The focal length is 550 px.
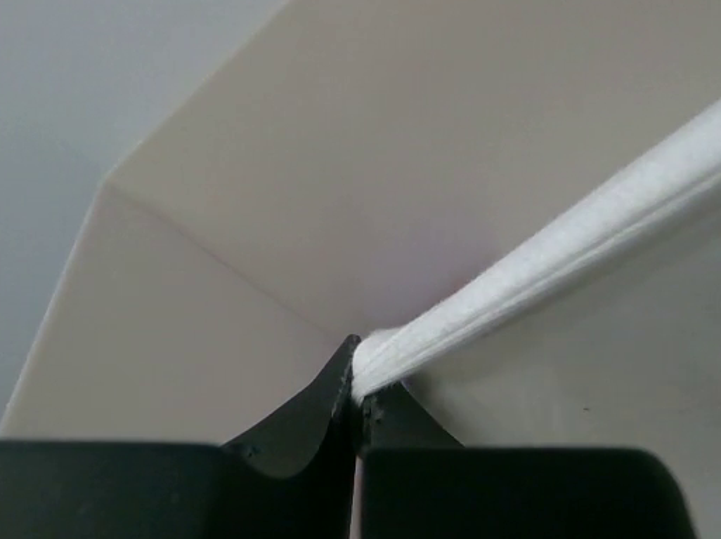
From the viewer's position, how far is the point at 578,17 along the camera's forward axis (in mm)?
630

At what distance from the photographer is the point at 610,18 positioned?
63.7 centimetres

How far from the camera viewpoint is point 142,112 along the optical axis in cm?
65.9

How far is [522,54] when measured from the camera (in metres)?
0.650

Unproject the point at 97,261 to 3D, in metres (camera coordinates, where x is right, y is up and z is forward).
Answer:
(-0.275, 0.008, 0.589)

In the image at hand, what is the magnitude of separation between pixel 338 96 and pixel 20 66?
34.4 centimetres

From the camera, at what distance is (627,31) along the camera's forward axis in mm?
648

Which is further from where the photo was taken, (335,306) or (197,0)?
(335,306)

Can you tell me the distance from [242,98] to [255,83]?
24 mm

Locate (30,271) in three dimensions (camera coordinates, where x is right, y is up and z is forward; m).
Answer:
(-0.452, -0.003, 0.773)

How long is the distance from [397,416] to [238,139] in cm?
63.0

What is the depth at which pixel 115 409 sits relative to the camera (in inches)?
19.69

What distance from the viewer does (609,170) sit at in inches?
30.58

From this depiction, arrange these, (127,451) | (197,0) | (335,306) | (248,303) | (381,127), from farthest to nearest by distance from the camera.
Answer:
(335,306) > (248,303) > (381,127) > (197,0) > (127,451)

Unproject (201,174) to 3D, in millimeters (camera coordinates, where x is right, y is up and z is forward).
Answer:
(-197, 118, 697)

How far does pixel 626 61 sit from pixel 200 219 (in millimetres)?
579

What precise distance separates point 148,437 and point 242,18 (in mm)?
443

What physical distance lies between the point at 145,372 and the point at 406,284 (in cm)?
43.1

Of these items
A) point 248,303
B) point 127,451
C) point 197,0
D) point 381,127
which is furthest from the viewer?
point 248,303

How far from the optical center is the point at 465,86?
0.667 meters

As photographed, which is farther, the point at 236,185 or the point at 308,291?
the point at 308,291

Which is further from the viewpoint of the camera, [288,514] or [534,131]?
[534,131]

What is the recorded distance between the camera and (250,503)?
0.134 feet
